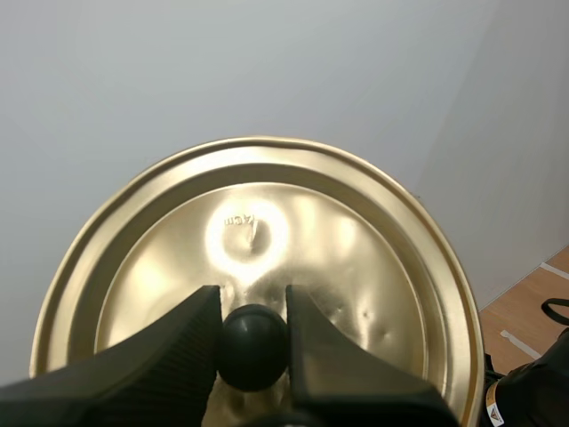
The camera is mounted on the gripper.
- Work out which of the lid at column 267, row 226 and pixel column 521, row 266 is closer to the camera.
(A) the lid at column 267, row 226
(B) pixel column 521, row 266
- A
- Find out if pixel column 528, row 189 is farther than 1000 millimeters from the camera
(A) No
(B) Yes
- A
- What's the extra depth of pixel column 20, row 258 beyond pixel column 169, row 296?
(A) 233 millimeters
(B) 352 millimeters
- A
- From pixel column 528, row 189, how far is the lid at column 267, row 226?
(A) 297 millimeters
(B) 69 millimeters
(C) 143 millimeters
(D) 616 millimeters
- D
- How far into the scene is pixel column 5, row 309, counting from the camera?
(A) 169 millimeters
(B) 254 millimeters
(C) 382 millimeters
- C
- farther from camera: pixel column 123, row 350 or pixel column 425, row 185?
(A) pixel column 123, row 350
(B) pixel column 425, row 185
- B
